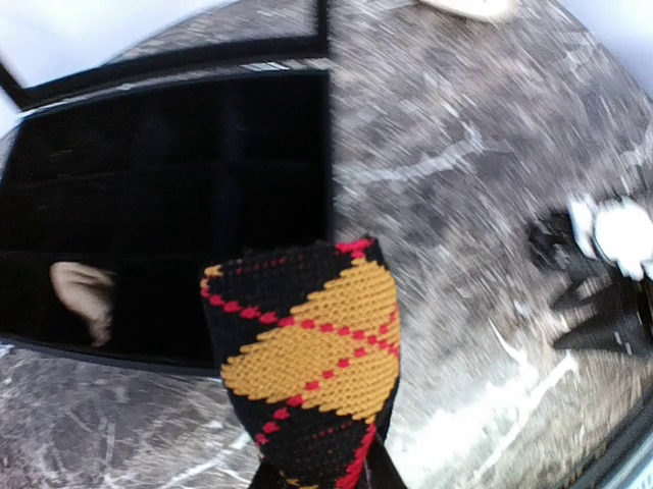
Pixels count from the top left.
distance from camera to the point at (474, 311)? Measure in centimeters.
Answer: Its depth is about 27.7 cm.
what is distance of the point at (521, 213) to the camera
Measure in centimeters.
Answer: 30.1 cm.
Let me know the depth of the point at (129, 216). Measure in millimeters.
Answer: 278 mm from the camera.
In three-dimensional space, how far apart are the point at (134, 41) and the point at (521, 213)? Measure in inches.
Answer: roughly 20.5 in
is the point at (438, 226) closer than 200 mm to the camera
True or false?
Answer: false
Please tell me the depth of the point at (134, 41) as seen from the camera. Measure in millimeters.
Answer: Around 379 mm.
